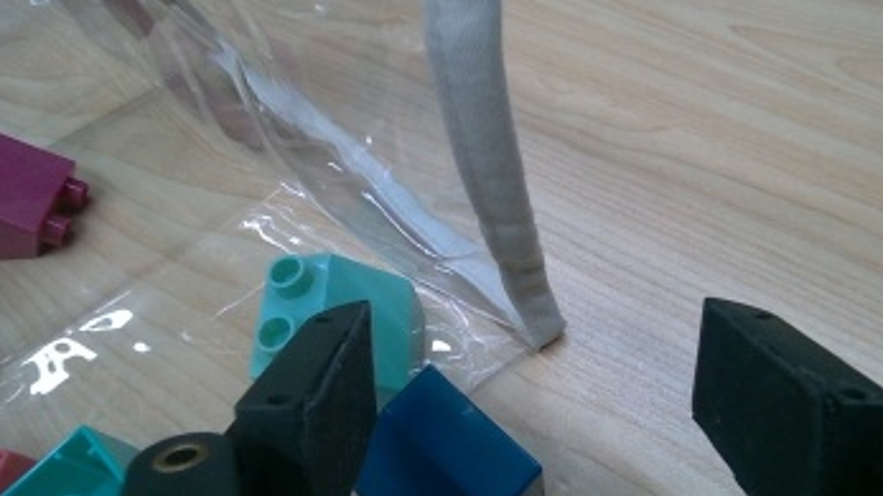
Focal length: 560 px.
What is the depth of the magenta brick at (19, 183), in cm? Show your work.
Actual size ≈ 3.8 cm
Edges: (19, 141), (19, 258)
Size in pixels = 258 − 141 = 117 px
Distance = focal length × actual size / size in pixels = 560 × 3.8 / 117 = 18.2 cm
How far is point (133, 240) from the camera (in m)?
0.184
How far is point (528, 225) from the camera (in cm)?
10.4
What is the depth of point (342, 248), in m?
0.171
